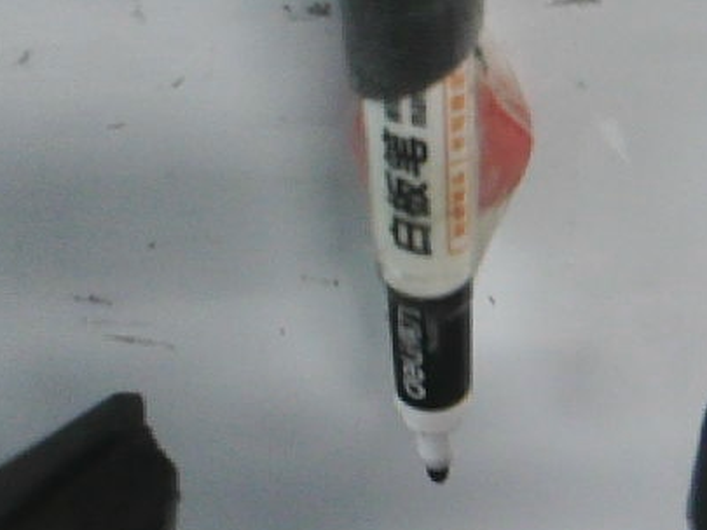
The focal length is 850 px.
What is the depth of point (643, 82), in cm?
14.1
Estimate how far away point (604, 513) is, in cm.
23.7
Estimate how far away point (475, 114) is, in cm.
11.9
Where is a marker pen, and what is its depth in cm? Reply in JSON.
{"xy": [423, 135], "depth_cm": 11.4}
